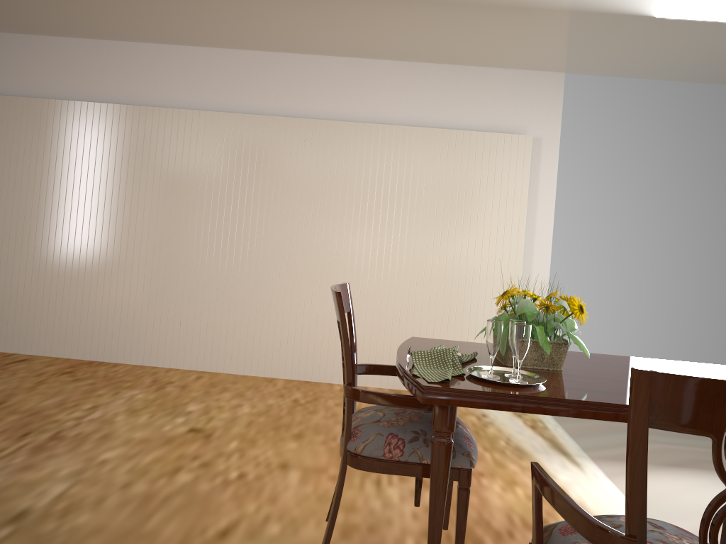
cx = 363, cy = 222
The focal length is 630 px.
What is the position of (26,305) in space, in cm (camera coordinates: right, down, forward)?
(-255, 63, 475)

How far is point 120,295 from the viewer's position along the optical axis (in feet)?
15.5

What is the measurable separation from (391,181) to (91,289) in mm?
2401

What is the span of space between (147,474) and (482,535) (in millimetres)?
1422

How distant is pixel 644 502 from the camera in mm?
908

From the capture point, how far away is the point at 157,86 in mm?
4822

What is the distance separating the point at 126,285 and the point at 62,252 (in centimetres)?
55

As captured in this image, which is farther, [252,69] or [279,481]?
[252,69]

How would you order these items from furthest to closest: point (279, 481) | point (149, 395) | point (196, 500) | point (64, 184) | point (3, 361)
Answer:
point (64, 184) > point (3, 361) > point (149, 395) > point (279, 481) > point (196, 500)

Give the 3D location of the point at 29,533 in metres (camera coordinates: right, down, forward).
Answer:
(-1.13, 1.06, 2.13)

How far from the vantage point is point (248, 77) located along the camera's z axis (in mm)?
4793

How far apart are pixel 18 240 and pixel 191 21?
2.16 metres

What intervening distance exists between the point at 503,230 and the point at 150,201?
2642 mm

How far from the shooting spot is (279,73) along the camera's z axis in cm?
478

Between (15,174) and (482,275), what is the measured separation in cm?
361

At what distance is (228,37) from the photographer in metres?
4.51

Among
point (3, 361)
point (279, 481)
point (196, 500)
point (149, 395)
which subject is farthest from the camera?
point (3, 361)

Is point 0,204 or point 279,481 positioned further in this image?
point 0,204

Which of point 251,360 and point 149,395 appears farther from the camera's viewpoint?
point 251,360

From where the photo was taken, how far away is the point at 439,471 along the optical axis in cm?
149

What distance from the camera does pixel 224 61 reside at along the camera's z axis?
481 centimetres

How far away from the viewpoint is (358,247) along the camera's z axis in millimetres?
4648

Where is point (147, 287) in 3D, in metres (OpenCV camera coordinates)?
(-1.62, 0.49, 4.71)
